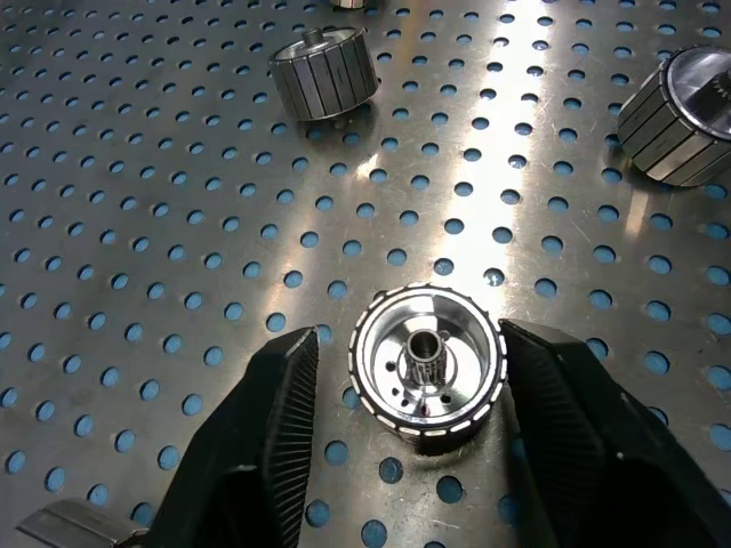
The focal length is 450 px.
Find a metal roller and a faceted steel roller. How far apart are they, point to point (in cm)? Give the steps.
Metal roller: pixel (427, 362), depth ≈ 9.4 cm
Faceted steel roller: pixel (323, 73), depth ≈ 15.4 cm
Gap in the image plane ≈ 9.2 cm
Depth gap = 15.4 - 9.4 = 6.0 cm
Distance = sqrt(gap in the image plane^2 + depth gap^2) = sqrt(9.2^2 + 6.0^2) = 11.0 cm
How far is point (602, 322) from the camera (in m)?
0.125
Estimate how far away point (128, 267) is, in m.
0.156
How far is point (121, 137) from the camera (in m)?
0.190
